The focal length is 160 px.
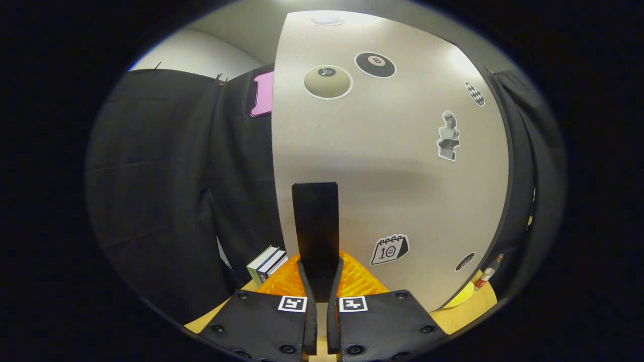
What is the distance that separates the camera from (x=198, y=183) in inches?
25.80

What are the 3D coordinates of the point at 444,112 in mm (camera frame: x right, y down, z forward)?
(143, -105, 141)

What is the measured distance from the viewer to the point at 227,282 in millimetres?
670

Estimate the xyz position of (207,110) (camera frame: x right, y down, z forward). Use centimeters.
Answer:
(-63.0, -47.0, 60.8)

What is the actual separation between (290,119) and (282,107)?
0.061 feet

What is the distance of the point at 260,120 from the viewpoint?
24.93 inches

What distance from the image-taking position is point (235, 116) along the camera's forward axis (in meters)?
0.636

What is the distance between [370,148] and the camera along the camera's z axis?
0.148m

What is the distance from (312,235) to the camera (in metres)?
0.124

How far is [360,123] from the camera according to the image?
5.66 inches

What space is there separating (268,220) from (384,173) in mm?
666

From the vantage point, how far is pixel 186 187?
587mm

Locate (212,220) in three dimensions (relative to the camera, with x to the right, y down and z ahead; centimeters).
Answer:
(-60.8, 20.2, 71.5)

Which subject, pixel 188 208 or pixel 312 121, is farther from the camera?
pixel 188 208

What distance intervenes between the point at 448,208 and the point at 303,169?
0.179 m

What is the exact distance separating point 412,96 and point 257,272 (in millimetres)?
644

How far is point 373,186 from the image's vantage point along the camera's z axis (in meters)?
0.153

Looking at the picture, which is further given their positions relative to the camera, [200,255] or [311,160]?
[200,255]

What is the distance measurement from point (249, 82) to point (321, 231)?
2.921ft

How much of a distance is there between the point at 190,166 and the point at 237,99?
1.436ft

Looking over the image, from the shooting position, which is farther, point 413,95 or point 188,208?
point 188,208
